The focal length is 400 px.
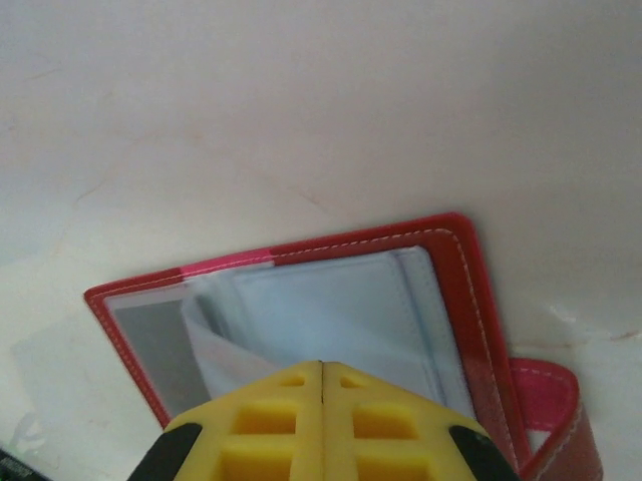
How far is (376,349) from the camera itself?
4.55 inches

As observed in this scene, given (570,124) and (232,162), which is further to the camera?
(232,162)

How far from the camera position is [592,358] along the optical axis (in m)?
0.09

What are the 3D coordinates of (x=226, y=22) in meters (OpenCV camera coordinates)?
(-0.025, -0.058, 0.104)

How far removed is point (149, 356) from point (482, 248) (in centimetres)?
15.3

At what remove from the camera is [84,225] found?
17.0 centimetres

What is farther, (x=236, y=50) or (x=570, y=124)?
(x=236, y=50)

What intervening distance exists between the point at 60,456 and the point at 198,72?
1.070 ft

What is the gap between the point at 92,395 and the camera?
0.23m

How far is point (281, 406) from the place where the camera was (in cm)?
7.1

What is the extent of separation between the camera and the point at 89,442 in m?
0.26

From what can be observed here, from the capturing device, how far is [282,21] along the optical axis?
0.318ft

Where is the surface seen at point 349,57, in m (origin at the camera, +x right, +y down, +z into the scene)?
(0.007, -0.043, 0.092)

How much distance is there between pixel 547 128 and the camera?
7.9cm

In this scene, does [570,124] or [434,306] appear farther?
[434,306]

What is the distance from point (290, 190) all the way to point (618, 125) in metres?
0.08

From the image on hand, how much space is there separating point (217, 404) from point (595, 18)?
0.317 ft
